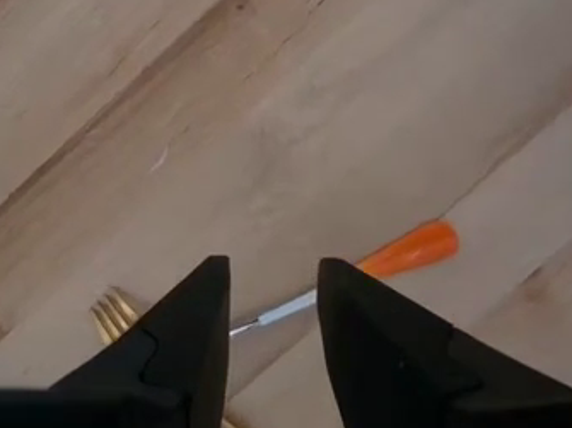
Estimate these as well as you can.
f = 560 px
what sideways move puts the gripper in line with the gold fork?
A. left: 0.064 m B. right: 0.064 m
A. left: 0.064 m

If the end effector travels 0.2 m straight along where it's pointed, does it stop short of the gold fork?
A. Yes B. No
B. No

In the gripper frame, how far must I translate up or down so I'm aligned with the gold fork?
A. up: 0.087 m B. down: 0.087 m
B. down: 0.087 m

